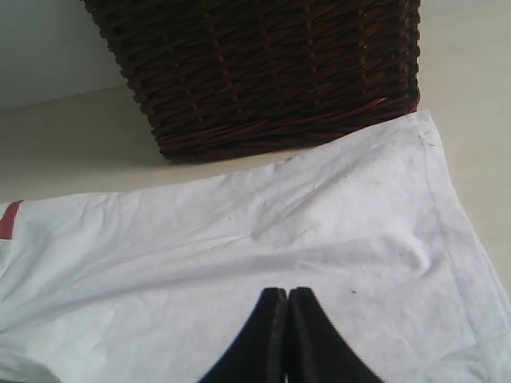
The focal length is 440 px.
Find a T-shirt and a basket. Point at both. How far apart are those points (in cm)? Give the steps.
T-shirt: pixel (269, 233), depth ≈ 36.8 cm
Basket: pixel (269, 63), depth ≈ 40.3 cm
Difference in the image plane ≈ 15.3 cm
Depth difference = 40.3 − 36.8 = 3.5 cm
Straight-line distance = √(difference in the image plane² + depth difference²) = √(15.3² + 3.5²) = 15.7 cm
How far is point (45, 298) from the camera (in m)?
0.344
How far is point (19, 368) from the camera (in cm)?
30.7
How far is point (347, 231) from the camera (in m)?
0.353
